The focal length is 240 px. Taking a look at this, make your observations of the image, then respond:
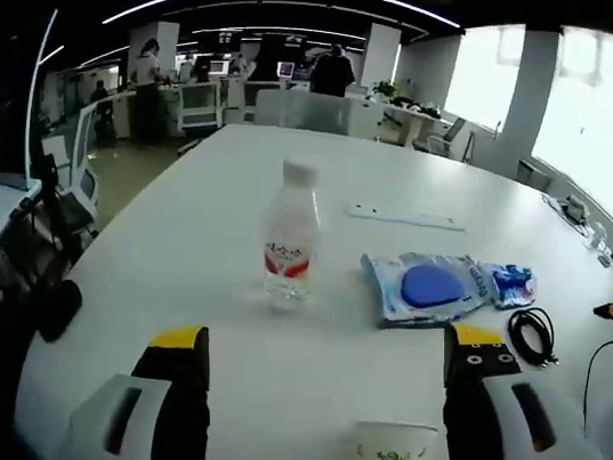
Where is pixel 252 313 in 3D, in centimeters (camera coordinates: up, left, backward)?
(-9.6, 6.3, -26.4)

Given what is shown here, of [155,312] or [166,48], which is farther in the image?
[166,48]

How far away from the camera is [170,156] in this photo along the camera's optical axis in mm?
2490

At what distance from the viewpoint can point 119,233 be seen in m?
0.328

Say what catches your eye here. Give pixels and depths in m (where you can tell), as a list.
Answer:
- coiled black cable [533,333]
- white table [160,248]: 0.322 m
- blue packet [434,288]: 0.303 m
- water bottle [290,244]

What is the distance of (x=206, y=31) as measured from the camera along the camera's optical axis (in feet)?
7.618

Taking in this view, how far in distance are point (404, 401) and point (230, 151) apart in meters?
0.701

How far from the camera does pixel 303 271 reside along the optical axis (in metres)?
0.228

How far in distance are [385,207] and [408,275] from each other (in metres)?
0.210

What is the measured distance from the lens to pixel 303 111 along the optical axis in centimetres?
97.4

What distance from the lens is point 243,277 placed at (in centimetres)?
30.5

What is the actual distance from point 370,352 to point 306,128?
0.967 meters

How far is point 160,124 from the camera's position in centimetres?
269.9

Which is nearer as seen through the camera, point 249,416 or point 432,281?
point 249,416

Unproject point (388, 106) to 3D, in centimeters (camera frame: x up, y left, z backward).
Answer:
(161.5, -105.2, -273.0)

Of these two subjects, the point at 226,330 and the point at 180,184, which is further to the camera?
the point at 180,184

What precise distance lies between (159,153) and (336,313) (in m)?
3.196

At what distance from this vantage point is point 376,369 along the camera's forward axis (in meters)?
0.219
